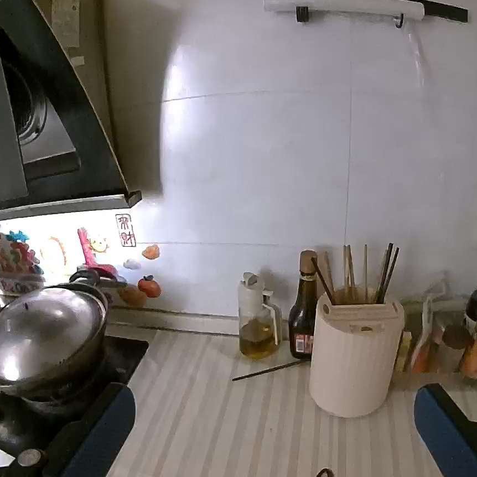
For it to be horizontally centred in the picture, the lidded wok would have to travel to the right.
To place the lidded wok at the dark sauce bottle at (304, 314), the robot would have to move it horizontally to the right in the image.
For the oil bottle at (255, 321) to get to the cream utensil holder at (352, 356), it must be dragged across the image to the right.
